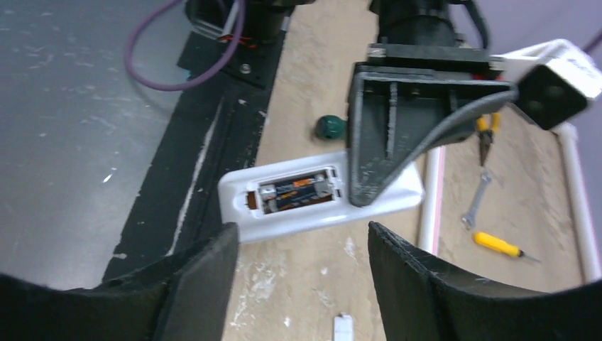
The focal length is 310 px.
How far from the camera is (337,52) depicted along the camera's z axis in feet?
1.70

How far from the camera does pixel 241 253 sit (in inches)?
13.12

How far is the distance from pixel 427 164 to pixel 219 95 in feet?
1.09

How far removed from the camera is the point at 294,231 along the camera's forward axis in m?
0.20

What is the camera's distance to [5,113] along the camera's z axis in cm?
29.2

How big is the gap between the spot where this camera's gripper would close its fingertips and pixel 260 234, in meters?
0.06

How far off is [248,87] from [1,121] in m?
0.26

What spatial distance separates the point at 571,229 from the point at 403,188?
626mm

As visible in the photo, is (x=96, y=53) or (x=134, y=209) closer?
(x=134, y=209)

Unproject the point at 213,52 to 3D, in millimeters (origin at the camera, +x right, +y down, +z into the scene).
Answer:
(-126, -165, 414)

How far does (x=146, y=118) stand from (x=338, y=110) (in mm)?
262

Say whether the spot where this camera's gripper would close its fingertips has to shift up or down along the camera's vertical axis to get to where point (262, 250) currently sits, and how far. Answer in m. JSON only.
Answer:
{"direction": "down", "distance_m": 0.058}

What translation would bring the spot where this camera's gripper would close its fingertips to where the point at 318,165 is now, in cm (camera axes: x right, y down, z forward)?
(0.9, -3.2, 5.4)

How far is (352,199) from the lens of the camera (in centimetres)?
18.8

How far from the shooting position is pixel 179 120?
0.36m

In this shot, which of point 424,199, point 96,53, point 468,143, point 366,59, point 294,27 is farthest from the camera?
point 468,143

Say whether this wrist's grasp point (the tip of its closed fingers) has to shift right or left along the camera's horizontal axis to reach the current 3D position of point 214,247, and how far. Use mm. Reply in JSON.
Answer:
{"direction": "left", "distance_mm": 30}

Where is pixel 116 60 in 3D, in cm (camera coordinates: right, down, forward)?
(-22.2, -13.4, 35.6)

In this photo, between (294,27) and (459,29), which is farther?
(459,29)

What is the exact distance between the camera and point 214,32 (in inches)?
16.84

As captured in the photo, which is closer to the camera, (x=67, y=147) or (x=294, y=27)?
(x=67, y=147)

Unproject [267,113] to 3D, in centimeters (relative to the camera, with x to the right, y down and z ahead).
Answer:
(-5.3, -8.3, 41.6)

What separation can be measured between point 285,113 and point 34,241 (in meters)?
0.30

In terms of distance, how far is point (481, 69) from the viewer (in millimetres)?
195

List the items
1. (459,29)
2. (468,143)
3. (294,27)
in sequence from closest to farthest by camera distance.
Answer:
(294,27)
(468,143)
(459,29)

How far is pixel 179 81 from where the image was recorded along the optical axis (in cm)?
37.9

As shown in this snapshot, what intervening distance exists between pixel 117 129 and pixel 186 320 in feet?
1.02
